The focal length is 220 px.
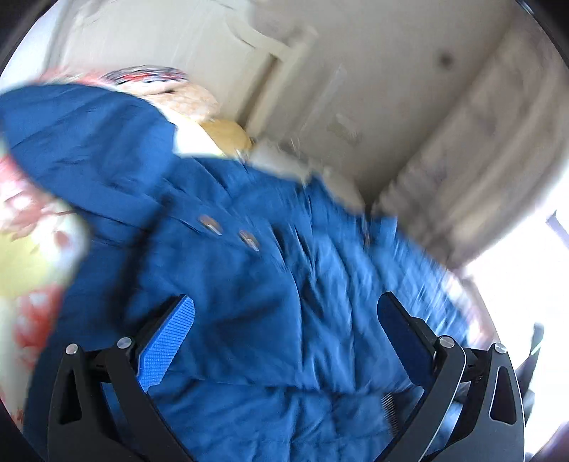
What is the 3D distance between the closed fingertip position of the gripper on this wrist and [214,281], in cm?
4.2

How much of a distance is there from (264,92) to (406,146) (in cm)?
73.8

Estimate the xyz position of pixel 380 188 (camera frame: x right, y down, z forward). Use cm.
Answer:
(52.5, -24.5, 110.6)

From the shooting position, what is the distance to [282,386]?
0.348 feet

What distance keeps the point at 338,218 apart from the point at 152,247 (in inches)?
9.34

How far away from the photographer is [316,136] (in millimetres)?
939

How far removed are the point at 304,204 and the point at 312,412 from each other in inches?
8.47

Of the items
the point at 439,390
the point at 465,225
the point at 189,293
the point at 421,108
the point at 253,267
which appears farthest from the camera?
the point at 421,108

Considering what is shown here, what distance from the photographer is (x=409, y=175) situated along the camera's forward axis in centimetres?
79.7

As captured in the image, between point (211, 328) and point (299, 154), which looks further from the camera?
point (299, 154)

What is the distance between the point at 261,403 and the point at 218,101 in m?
1.010

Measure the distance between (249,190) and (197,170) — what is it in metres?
0.058

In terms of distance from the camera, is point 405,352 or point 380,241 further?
point 380,241

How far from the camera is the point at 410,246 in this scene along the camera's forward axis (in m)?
0.361

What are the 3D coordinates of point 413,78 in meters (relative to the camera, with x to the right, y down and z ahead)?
(0.603, -0.724, 0.700)

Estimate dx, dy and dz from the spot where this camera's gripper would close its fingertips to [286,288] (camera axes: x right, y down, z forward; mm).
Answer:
(2, -1, 2)

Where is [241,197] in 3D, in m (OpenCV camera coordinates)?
(-0.042, -0.036, 0.212)

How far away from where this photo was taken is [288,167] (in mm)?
783

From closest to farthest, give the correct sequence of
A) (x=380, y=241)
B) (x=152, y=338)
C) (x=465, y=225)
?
(x=152, y=338), (x=380, y=241), (x=465, y=225)

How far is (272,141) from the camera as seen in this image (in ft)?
3.049

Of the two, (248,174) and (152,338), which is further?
(248,174)

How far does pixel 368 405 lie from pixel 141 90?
32.53 inches

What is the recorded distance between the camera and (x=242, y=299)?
0.389ft

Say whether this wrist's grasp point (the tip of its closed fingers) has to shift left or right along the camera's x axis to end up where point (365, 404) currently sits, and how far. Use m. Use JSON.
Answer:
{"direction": "right", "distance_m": 0.060}

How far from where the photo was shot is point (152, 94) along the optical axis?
1.649 feet

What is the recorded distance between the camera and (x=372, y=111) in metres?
0.845

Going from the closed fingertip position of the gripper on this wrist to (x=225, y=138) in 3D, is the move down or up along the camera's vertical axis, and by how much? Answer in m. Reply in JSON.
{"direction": "up", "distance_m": 0.370}
